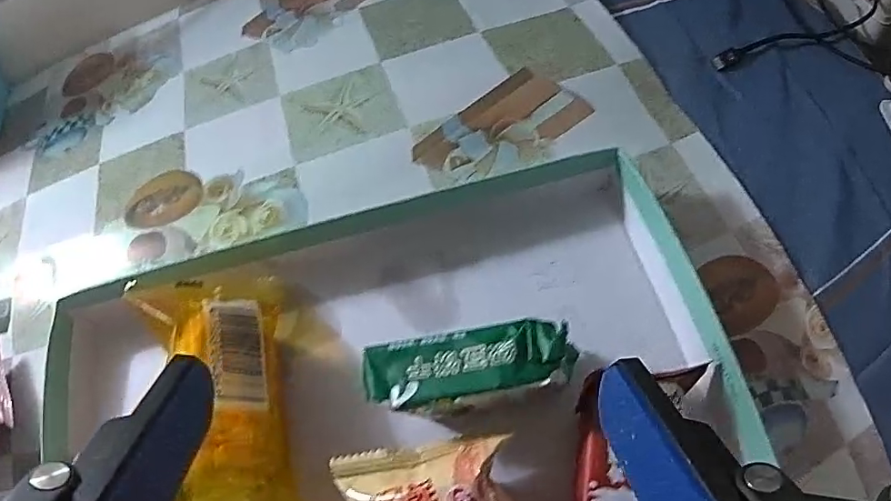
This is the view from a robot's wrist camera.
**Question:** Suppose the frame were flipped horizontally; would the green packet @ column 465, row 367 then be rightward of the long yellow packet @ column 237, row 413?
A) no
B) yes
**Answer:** A

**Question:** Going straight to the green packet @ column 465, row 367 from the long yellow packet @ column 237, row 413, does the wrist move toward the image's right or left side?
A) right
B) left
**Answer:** A

